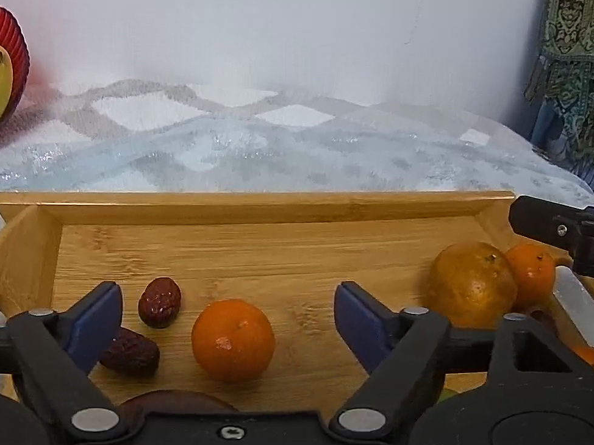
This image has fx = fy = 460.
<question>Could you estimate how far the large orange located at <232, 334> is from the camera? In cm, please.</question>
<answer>18.4</answer>
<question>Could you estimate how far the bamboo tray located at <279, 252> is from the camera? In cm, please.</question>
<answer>27.1</answer>
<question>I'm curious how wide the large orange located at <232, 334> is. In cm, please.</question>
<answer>3.6</answer>
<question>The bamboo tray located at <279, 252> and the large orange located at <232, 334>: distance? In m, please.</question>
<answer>0.094</answer>
